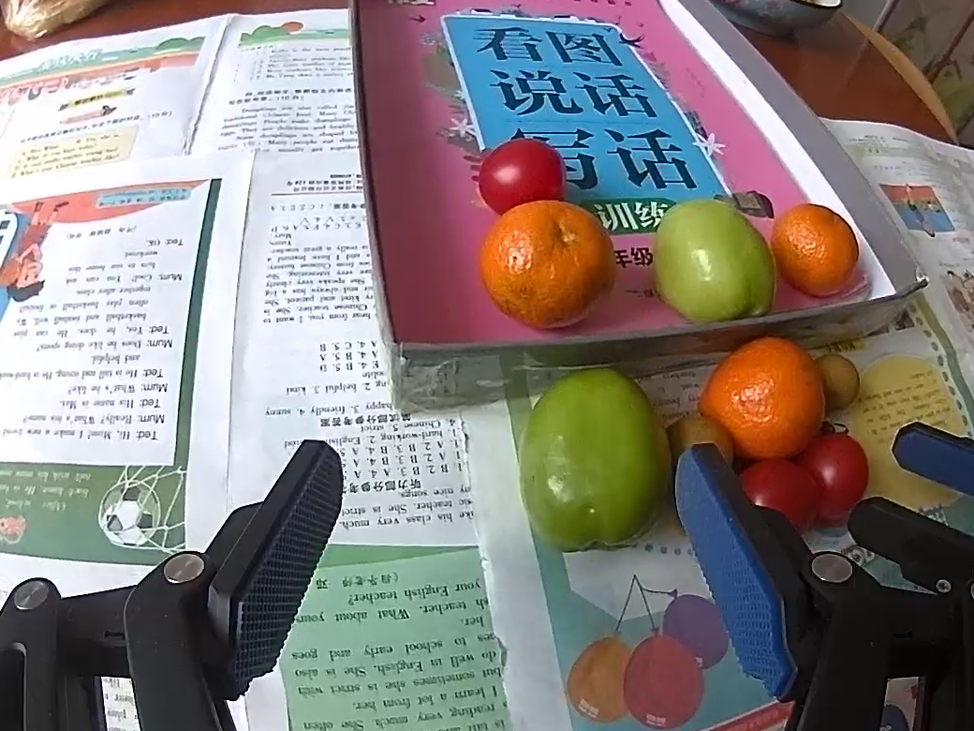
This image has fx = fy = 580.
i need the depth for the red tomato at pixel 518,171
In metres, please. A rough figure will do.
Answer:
~0.20 m
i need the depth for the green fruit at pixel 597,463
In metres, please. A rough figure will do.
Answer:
~0.14 m
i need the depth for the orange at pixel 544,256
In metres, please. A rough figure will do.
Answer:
~0.17 m
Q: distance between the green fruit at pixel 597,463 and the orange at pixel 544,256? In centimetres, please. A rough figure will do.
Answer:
~6 cm
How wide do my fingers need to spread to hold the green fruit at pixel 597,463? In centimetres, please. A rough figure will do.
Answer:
~4 cm
